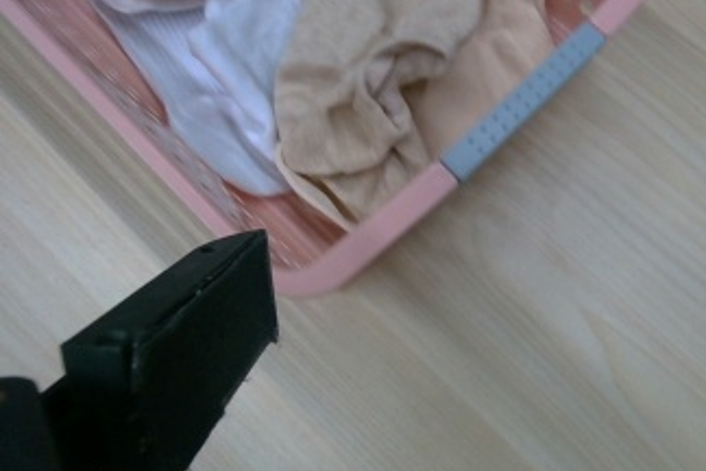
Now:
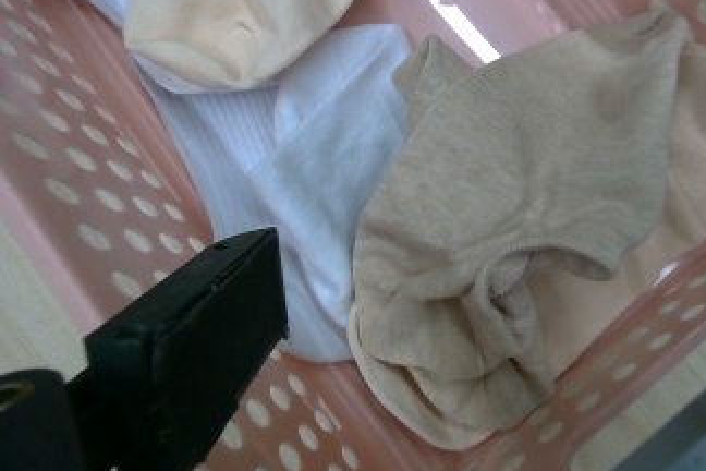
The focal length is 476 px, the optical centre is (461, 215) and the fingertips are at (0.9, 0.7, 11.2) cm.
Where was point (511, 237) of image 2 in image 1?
[377, 46]
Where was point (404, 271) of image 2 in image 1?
[310, 100]
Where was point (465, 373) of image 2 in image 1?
[364, 164]
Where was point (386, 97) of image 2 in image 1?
[291, 2]
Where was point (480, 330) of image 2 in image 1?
[366, 122]
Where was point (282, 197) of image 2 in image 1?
[213, 52]
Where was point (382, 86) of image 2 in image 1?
out of view
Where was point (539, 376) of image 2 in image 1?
[418, 165]
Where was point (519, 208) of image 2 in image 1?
[381, 29]
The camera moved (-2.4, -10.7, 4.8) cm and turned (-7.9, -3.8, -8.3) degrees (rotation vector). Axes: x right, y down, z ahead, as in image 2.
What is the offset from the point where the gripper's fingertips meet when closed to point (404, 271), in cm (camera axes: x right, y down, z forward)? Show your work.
In image 1: (310, 100)
Lens distortion: small
Without the rotation = (310, 100) rotated by (7.9, 3.8, 8.3) degrees = (361, 11)
Shift in y = 11 - 271 = -260 px
Pixels from centre = 11 - 215 = -204 px
Depth = (focal length * move down - pixels from centre * move ahead) / shift = (476 * (-10.7) - (-204) * 4.8) / (-260) = (-5093.2 - (-979.2)) / (-260) = -4114 / (-260) = 15.8 cm
Right of the camera = (x - centre x) * depth / focal length = (404 - 461) * 15.8 / 476 = -1.9 cm
Down from the camera = (y - centre y) * depth / focal length = (271 - 215) * 15.8 / 476 = 1.9 cm
Offset = (right, down, depth) - fingertips = (-1.9, 1.9, 15.8) - (0.9, 0.7, 11.2) = (-2.8, 1.2, 4.6) cm
Is that point where the fingertips would close? no
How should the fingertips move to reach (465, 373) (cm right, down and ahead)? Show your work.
In image 1: (364, 164)
Lens distortion: small
Without the rotation = (364, 164) rotated by (7.9, 3.8, 8.3) degrees = (408, 86)
Shift in y = 86 - 373 = -287 px
Pixels from centre = 86 - 215 = -129 px
Depth = (focal length * move down - pixels from centre * move ahead) / shift = (476 * (-10.7) - (-129) * 4.8) / (-287) = (-5093.2 - (-619.2)) / (-287) = -4474 / (-287) = 15.6 cm
Right of the camera = (x - centre x) * depth / focal length = (465 - 461) * 15.6 / 476 = 0.1 cm
Down from the camera = (y - centre y) * depth / focal length = (373 - 215) * 15.6 / 476 = 5.2 cm
Offset = (right, down, depth) - fingertips = (0.1, 5.2, 15.6) - (0.9, 0.7, 11.2) = (-0.8, 4.5, 4.4) cm
Is that point where the fingertips would close? no
